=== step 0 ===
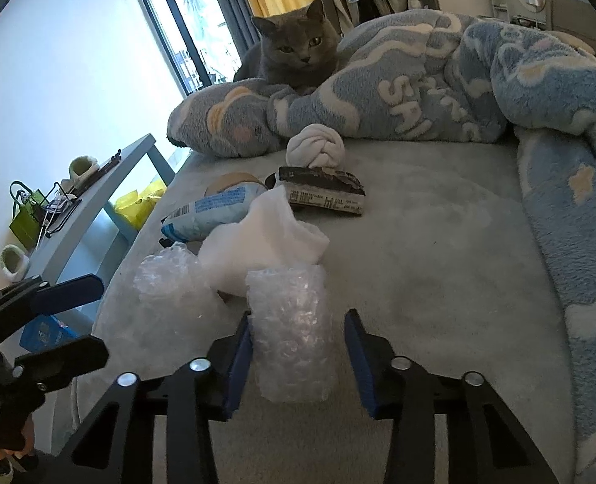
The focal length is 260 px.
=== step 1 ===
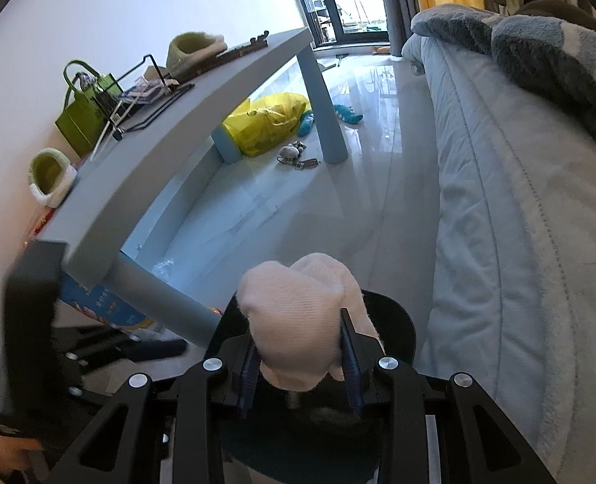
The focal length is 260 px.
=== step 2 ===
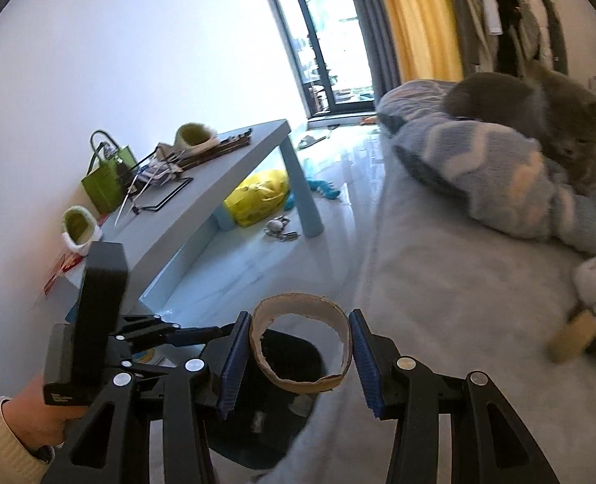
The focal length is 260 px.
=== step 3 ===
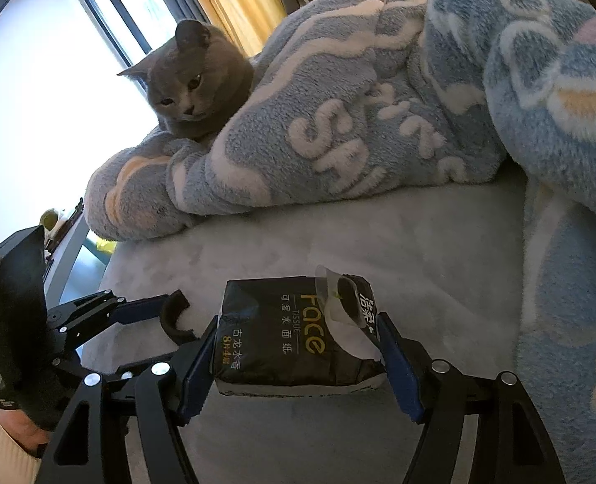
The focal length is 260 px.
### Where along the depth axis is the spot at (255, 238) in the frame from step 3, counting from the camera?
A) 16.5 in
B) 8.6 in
B

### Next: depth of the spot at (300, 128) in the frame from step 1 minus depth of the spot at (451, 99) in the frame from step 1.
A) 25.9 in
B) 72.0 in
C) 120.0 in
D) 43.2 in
A

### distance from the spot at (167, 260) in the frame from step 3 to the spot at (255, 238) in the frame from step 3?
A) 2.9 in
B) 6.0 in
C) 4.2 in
C

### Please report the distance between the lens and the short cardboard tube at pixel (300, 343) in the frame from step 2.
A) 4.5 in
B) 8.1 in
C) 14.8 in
C

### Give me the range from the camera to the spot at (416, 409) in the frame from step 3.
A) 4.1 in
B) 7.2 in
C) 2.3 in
C

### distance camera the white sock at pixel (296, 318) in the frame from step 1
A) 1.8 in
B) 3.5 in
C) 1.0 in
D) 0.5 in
B

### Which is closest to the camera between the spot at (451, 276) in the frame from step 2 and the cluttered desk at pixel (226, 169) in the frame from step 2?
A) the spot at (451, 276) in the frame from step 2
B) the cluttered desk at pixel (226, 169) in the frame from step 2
A

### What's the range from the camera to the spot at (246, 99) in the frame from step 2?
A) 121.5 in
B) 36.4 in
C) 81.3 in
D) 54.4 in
D

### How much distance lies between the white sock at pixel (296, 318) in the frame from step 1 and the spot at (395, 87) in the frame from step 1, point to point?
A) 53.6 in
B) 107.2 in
A

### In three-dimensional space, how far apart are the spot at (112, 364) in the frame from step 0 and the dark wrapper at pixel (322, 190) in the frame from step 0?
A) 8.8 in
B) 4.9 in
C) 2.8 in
A

